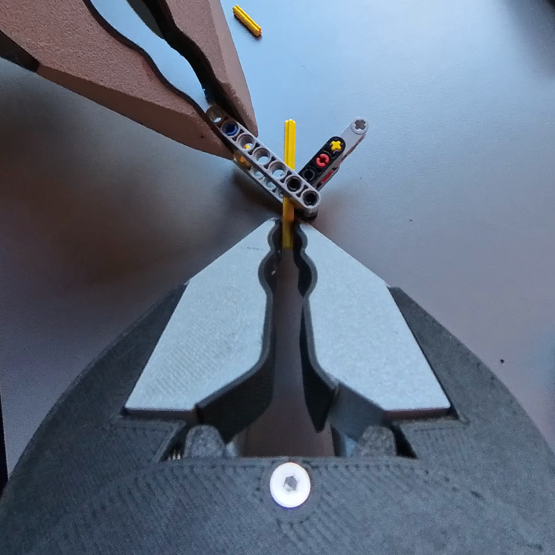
In this image, which is closer: the spot at x=363, y=542 or the spot at x=449, y=85?
=> spot at x=363, y=542
The spot at x=409, y=316 — depth? (in inches)
=> 3.4
I need to know which of the spot at x=435, y=297 and the spot at x=233, y=103 is farther from the camera.
=> spot at x=435, y=297
which one is more distant the spot at x=318, y=328 or the spot at x=28, y=85
=> spot at x=28, y=85
